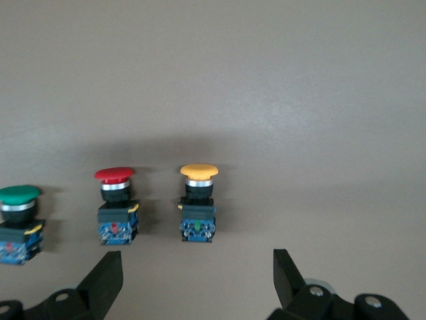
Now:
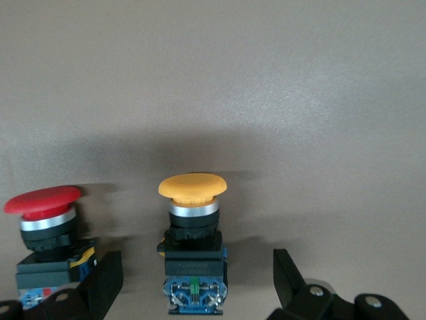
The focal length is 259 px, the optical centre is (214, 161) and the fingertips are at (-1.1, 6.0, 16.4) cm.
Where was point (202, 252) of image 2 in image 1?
[202, 206]
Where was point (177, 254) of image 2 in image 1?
[189, 207]
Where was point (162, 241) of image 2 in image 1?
[180, 200]
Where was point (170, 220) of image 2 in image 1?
[186, 188]
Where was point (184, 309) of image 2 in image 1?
[190, 238]
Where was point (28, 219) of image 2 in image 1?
[105, 183]
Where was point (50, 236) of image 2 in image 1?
[117, 194]
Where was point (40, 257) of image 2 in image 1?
[110, 205]
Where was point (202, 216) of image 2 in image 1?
[203, 186]
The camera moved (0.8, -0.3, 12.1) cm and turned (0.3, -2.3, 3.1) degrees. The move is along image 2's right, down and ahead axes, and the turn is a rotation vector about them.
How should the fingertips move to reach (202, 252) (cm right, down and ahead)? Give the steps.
Match in image 1: (202, 206)
Lens distortion: small
Without the rotation = (202, 206) rotated by (-0.3, 2.3, -3.1) degrees = (215, 208)
Shift in y = 208 - 252 = -44 px
Pixels from centre = 208 - 161 = 47 px
Depth = (focal length * move down - pixels from centre * move ahead) / shift = (259 * (-0.3) - 47 * 12.1) / (-44) = (-77.7 - 568.7) / (-44) = -646.4 / (-44) = 14.7 cm
Right of the camera = (x - centre x) * depth / focal length = (202 - 214) * 14.7 / 259 = -0.7 cm
Down from the camera = (y - centre y) * depth / focal length = (252 - 161) * 14.7 / 259 = 5.2 cm
Offset = (right, down, depth) - fingertips = (-0.7, 5.2, 14.7) - (-1.1, 6.0, 16.4) = (0.4, -0.8, -1.7) cm
Is that point where the fingertips would close? yes
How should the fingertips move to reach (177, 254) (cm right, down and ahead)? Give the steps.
Match in image 1: (189, 207)
Lens distortion: small
Without the rotation = (189, 207) rotated by (-0.3, 2.3, -3.1) degrees = (202, 209)
Shift in y = 209 - 254 = -45 px
Pixels from centre = 209 - 161 = 48 px
Depth = (focal length * move down - pixels from centre * move ahead) / shift = (259 * (-0.3) - 48 * 12.1) / (-45) = (-77.7 - 580.8) / (-45) = -658.5 / (-45) = 14.6 cm
Right of the camera = (x - centre x) * depth / focal length = (177 - 214) * 14.6 / 259 = -2.1 cm
Down from the camera = (y - centre y) * depth / focal length = (254 - 161) * 14.6 / 259 = 5.2 cm
Offset = (right, down, depth) - fingertips = (-2.1, 5.2, 14.6) - (-1.1, 6.0, 16.4) = (-1.0, -0.8, -1.8) cm
Is that point where the fingertips would close? yes
